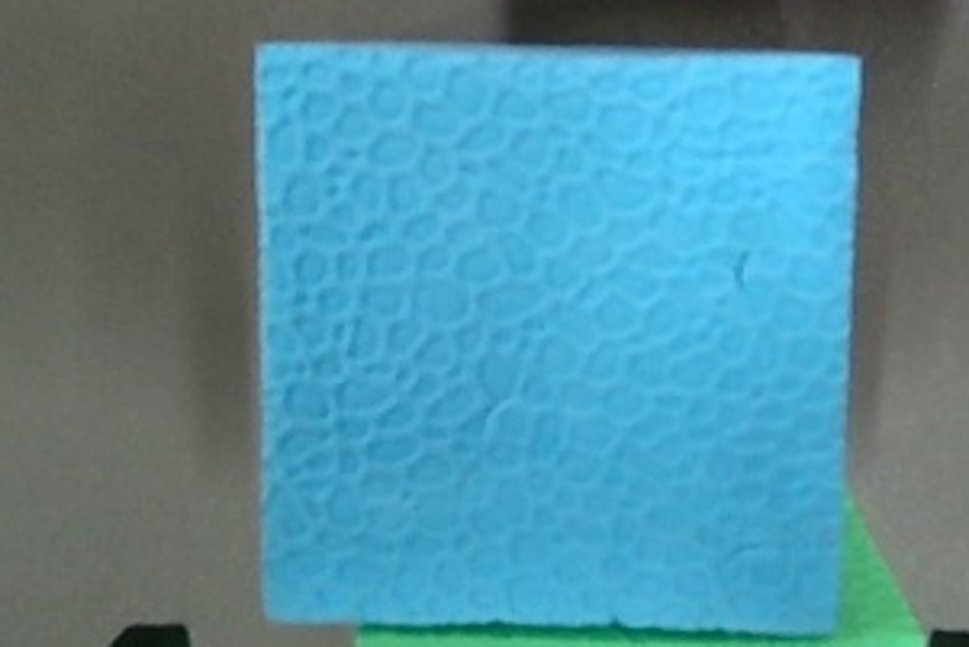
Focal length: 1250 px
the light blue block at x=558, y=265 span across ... 5.8 cm
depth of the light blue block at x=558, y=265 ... 12.3 cm
